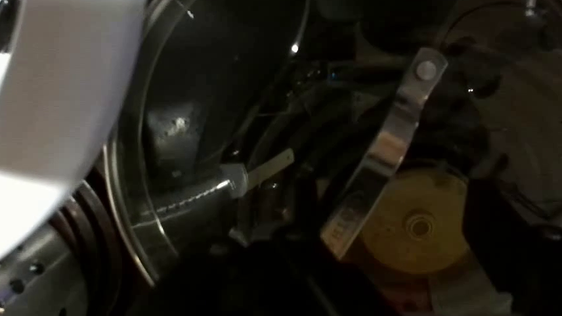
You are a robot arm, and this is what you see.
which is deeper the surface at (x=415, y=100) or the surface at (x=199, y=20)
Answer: Out of the surface at (x=415, y=100) and the surface at (x=199, y=20), the one further from the camera is the surface at (x=199, y=20).
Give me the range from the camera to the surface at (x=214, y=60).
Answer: The scene depth at the surface at (x=214, y=60) is 24 centimetres.
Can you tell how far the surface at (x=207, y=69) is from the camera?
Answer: The camera sees the surface at (x=207, y=69) at a depth of 24 centimetres.
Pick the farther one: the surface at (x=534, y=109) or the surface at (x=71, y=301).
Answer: Of the surface at (x=534, y=109) and the surface at (x=71, y=301), the more distant from the viewpoint is the surface at (x=71, y=301).
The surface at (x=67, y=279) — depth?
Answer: The surface at (x=67, y=279) lies at roughly 26 centimetres from the camera.
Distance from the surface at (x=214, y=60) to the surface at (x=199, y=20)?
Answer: The distance separating the surface at (x=199, y=20) and the surface at (x=214, y=60) is roughly 2 centimetres.
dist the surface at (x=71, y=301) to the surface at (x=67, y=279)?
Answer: Going straight from the surface at (x=71, y=301) to the surface at (x=67, y=279) covers 1 centimetre.
